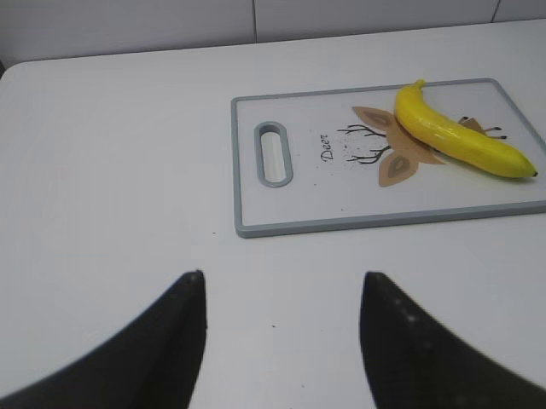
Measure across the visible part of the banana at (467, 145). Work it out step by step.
Physical size ~ 16.6 cm
Opposite edges: (397, 92), (512, 178)
Size in the image = sqrt((512 - 397)**2 + (178 - 92)**2) = 144 px
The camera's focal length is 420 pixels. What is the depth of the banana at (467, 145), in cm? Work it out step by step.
Depth = focal length * physical size / size in the image = 420 * 16.6 / 144 = 48.4 cm
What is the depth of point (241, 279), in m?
0.40
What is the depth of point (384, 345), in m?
0.10
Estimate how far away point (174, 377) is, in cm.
9.0
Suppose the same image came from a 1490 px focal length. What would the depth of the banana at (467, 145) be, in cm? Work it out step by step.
Depth = focal length * physical size / size in the image = 1490 * 16.6 / 144 = 171.8 cm
